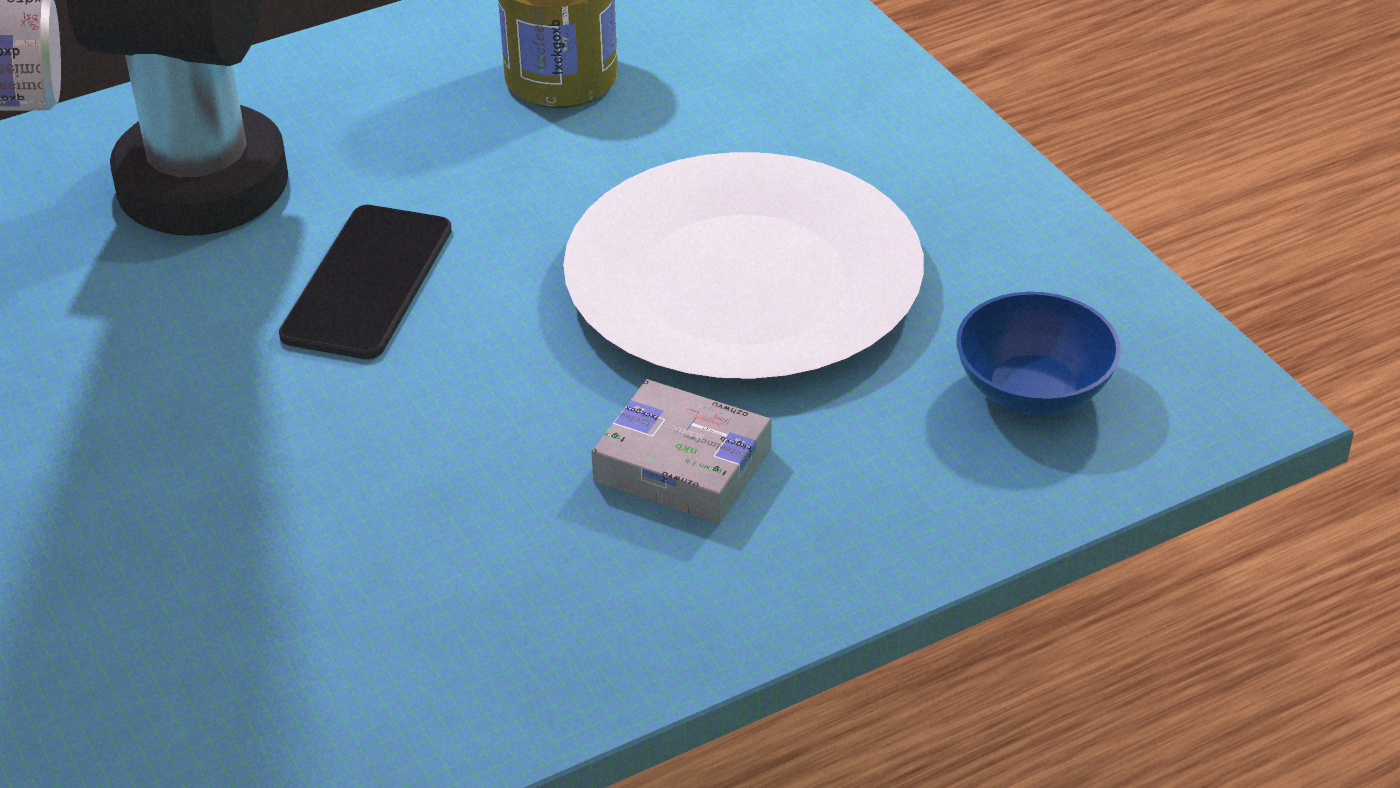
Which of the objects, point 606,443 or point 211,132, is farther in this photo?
point 211,132

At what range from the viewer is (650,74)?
6.049 feet

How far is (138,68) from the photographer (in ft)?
5.384

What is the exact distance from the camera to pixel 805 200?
1.706 meters

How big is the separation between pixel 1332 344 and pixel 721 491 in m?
1.393

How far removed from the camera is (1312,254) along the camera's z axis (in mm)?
2786

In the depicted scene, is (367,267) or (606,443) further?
(367,267)

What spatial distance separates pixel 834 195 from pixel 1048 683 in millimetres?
771

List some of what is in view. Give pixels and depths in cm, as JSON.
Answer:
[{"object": "box", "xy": [682, 450], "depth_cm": 149.0}, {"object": "phone", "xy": [366, 282], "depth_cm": 164.7}]

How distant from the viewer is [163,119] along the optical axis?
5.457 feet

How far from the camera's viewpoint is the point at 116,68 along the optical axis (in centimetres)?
205.1

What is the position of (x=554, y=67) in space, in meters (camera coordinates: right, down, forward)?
(-0.108, -0.243, 1.780)

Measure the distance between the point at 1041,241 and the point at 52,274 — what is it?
693 mm

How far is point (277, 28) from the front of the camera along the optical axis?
2108 millimetres

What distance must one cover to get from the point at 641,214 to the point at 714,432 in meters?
0.249

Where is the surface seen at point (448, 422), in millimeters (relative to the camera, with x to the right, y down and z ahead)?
(-163, 18, 1552)

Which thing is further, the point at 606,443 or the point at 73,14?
the point at 73,14

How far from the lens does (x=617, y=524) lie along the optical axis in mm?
1481
